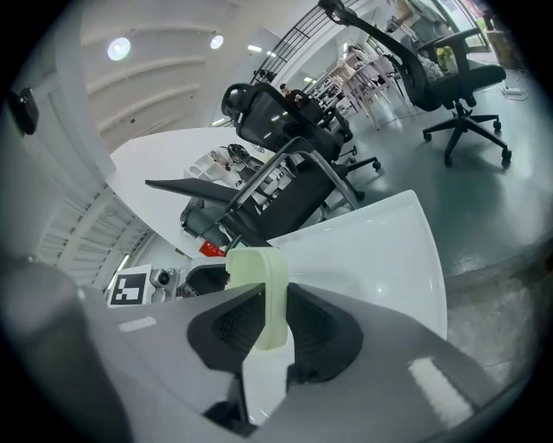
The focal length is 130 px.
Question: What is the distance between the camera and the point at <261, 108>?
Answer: Around 60.5cm.

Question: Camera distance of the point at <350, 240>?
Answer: Roughly 20.4cm.

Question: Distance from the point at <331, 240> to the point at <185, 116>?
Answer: ~768.7cm

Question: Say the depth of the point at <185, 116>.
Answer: Looks like 431.0cm.

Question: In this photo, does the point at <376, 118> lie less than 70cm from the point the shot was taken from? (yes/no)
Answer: No.

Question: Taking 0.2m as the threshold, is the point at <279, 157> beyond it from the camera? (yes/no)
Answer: Yes.

